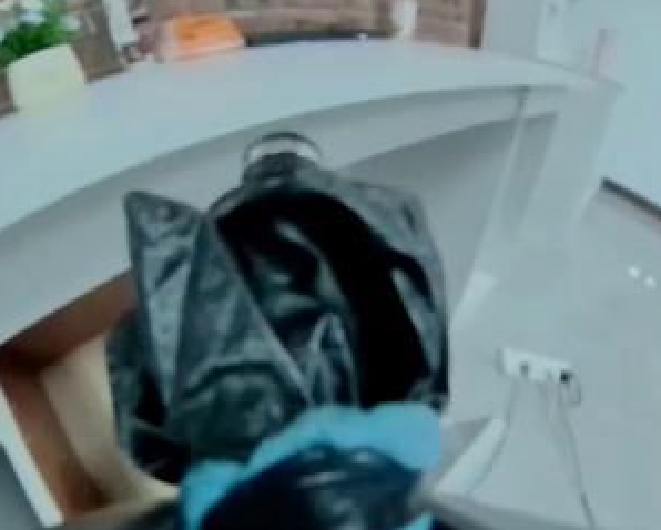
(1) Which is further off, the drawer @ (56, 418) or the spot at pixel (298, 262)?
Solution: the drawer @ (56, 418)
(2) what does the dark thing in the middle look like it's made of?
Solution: it looks like shiny black leather or a similar leathery material.
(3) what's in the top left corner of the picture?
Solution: a potted plant
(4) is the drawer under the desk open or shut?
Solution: open
